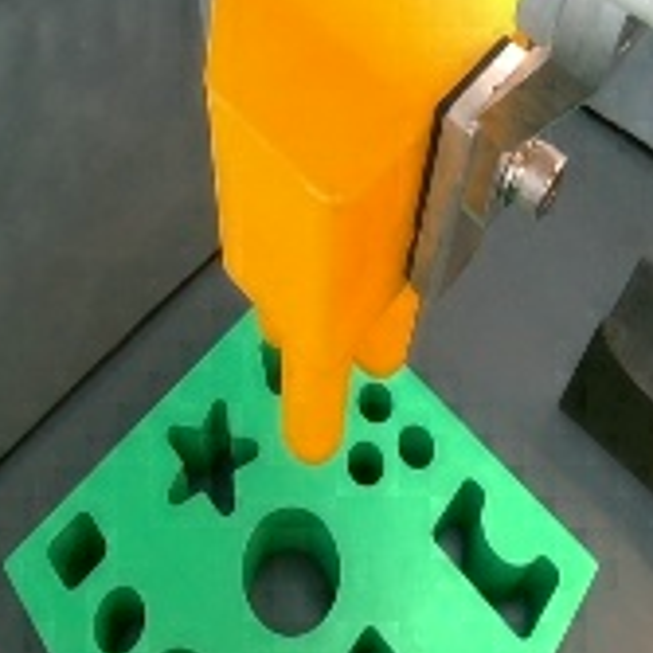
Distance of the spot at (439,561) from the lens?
337 millimeters

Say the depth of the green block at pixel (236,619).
317 millimeters

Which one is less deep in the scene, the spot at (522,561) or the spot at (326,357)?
the spot at (326,357)

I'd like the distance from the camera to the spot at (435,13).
123 millimeters

